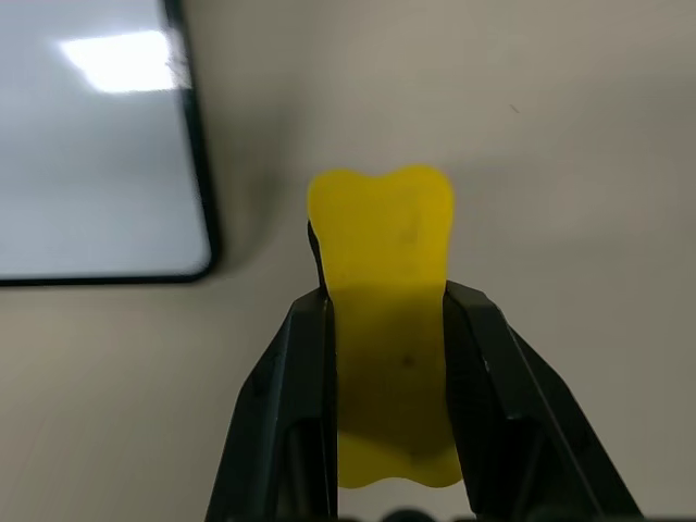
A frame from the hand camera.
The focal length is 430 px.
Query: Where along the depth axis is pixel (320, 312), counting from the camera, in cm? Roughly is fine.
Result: Roughly 8 centimeters from the viewpoint.
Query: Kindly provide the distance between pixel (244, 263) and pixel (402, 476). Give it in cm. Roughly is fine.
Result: roughly 8 centimeters
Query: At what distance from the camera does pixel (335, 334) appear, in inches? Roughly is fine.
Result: Looks like 3 inches.
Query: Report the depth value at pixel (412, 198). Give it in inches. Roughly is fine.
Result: About 4 inches.
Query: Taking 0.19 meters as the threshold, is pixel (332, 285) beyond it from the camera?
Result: Nope.
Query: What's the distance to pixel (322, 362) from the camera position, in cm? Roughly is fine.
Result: About 7 centimeters.
